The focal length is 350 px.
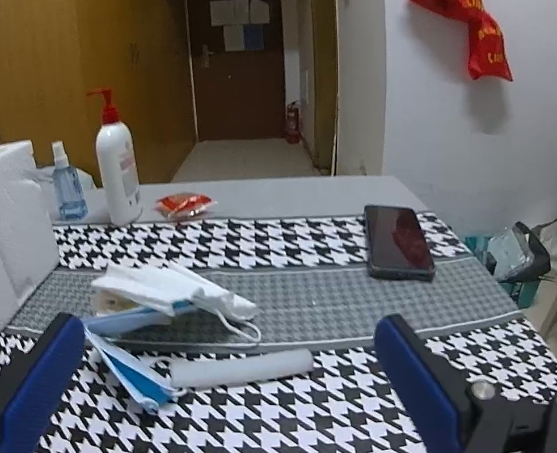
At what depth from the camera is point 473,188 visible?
147.6 cm

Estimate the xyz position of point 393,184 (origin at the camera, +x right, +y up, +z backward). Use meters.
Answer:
(0.212, 0.074, -0.608)

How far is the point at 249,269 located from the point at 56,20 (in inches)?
60.00

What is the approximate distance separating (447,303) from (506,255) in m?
1.41

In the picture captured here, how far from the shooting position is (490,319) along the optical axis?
0.966 ft

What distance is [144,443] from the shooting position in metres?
0.19

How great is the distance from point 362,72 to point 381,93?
0.946ft

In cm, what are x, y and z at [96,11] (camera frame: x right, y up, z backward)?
(-84.6, 105.4, -127.7)

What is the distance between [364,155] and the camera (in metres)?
1.64

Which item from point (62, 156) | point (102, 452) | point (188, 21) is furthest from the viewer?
point (188, 21)

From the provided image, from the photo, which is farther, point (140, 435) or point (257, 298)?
point (257, 298)

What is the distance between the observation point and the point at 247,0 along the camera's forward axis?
3241 mm

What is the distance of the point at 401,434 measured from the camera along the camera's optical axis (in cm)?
20.0

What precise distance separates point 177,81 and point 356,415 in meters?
3.32

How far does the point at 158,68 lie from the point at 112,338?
2.59 metres

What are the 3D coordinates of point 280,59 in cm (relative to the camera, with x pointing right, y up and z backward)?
(6.7, 186.1, -358.3)

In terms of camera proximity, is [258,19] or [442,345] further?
[258,19]

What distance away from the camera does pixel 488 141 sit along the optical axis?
1.37m

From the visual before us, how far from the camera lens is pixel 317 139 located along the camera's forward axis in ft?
9.64

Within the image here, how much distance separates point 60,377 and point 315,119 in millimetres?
2968

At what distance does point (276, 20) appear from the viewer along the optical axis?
337.0 cm

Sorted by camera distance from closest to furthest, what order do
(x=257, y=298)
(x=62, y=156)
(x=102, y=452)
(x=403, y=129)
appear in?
(x=102, y=452) → (x=257, y=298) → (x=62, y=156) → (x=403, y=129)

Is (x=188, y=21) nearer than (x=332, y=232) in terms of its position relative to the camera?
No
